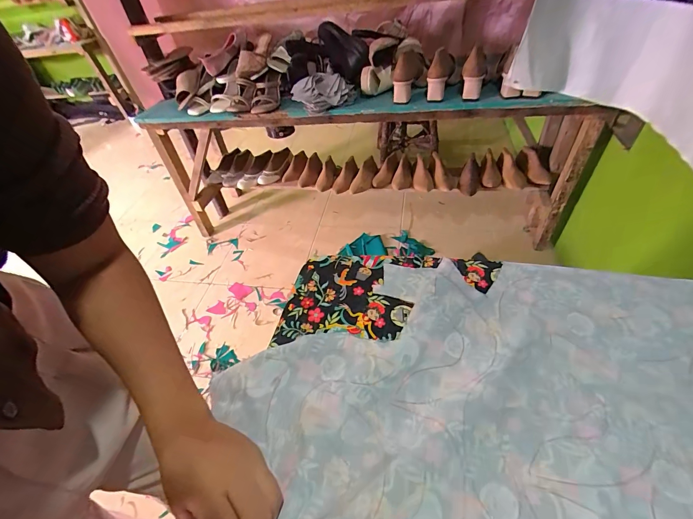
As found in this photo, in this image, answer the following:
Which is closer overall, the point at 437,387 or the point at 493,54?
the point at 437,387

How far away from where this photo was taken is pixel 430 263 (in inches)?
16.22

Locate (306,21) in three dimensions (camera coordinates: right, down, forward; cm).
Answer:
(-14.4, -85.4, 114.9)

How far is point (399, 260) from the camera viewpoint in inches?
16.41

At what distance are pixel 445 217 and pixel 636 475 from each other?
1.413m

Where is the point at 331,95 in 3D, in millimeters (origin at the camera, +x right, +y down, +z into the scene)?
(-47, -512, 1000)

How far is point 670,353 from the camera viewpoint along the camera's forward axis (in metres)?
0.305

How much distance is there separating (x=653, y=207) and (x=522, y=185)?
1.237 ft

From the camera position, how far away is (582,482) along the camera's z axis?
24.4 centimetres

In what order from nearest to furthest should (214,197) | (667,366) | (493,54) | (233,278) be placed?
(667,366)
(493,54)
(233,278)
(214,197)

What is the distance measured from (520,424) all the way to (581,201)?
1.084 m

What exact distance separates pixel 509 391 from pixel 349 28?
136.3 cm

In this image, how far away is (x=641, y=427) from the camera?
26.9 centimetres

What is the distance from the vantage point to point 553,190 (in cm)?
110.6

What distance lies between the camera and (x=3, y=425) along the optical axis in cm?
24.1

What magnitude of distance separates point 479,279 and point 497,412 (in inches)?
6.12

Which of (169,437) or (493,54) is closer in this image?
(169,437)

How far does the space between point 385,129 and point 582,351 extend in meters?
1.566

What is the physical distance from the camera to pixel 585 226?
3.624 feet

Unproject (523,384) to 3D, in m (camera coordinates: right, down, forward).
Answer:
(0.163, 0.115, 0.295)

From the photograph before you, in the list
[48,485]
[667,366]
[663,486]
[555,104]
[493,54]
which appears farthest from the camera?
[493,54]

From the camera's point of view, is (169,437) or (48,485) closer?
(169,437)

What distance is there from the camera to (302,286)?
0.403 meters
